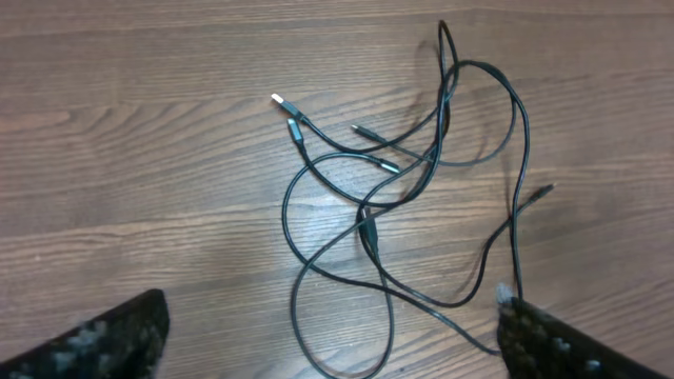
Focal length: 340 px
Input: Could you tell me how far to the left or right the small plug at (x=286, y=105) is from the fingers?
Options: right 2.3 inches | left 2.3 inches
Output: left 2.3 inches
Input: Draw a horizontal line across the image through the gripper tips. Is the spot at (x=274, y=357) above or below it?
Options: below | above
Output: below
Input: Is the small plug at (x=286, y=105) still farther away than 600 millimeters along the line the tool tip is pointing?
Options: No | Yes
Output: No
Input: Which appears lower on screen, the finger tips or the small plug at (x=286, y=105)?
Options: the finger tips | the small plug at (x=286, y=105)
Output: the finger tips
